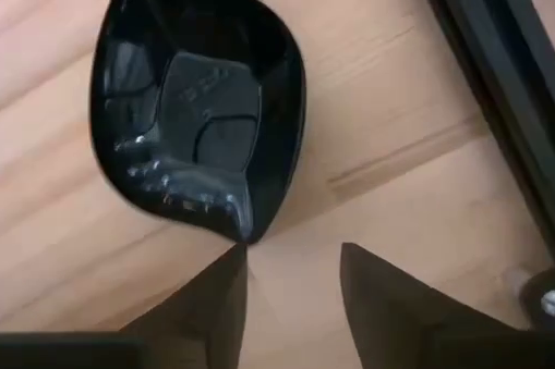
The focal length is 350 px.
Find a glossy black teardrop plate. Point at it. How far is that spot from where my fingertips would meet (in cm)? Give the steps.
Where the fingertips would meet: pixel (297, 258), depth: about 10.9 cm
Glossy black teardrop plate: pixel (198, 71), depth: about 14.4 cm
Ahead = object depth - fingertip depth = 14.4 - 10.9 = 3.5 cm
Right of the fingertips: about -3.7 cm
Down from the fingertips: about -7.1 cm
Distance = sqrt(ahead^2 + right^2 + down^2) = sqrt(3.5^2 + (-3.7)^2 + (-7.1)^2) = 8.7 cm
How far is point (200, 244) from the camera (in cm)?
16.5
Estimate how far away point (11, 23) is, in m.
0.162
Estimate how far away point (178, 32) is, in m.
0.138
